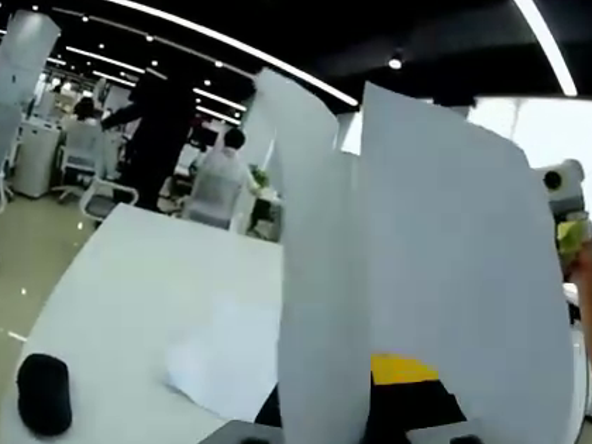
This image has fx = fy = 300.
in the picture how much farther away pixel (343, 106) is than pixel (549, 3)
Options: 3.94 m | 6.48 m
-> 3.94 m
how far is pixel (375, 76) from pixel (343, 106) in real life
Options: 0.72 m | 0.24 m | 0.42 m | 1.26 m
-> 1.26 m
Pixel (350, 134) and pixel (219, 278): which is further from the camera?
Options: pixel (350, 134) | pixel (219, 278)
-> pixel (350, 134)
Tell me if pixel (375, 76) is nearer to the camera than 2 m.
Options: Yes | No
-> No
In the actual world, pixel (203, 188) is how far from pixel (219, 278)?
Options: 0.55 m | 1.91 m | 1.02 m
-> 1.91 m
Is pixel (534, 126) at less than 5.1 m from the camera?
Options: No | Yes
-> Yes
